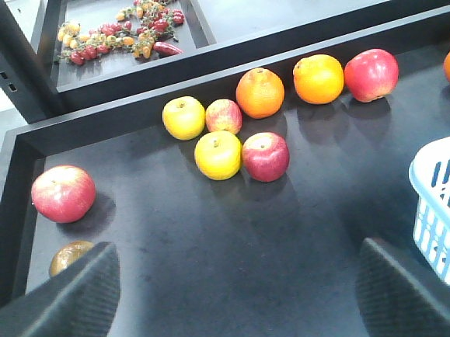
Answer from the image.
**narrower than 7 cm, the round red apple located at (63, 192)? Reply YES or NO.**
NO

**the depth at the round red apple located at (63, 192)? (in cm) Tell me briefly.**
Looking through the camera, the round red apple located at (63, 192) is about 60.0 cm away.

